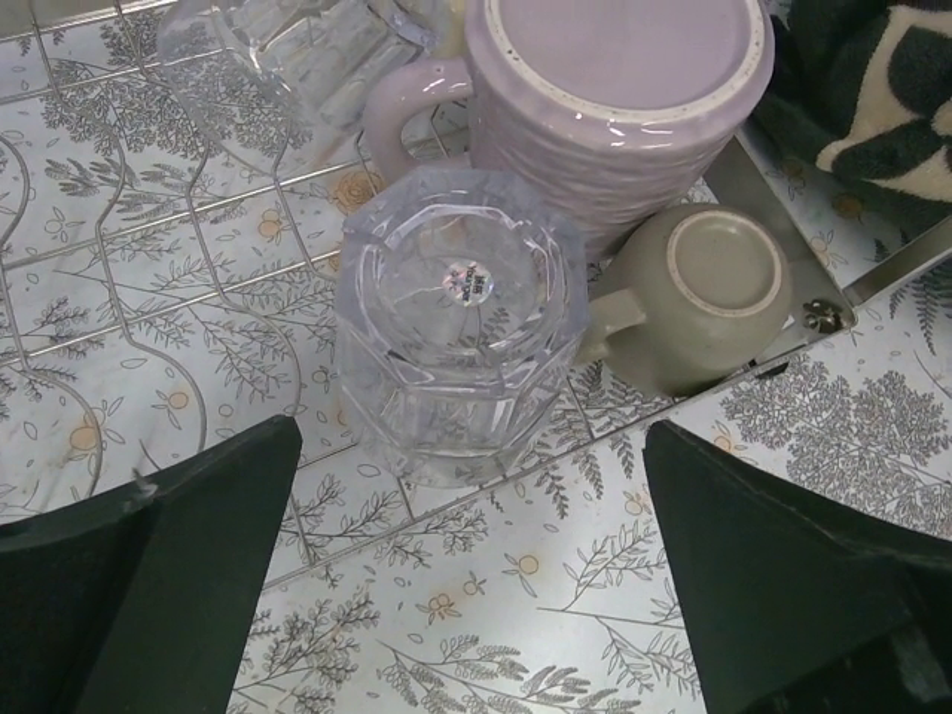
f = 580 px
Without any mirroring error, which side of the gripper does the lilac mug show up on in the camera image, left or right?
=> right
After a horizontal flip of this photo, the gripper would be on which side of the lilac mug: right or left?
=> right
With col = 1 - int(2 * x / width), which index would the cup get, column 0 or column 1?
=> column 0
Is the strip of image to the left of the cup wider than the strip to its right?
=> yes
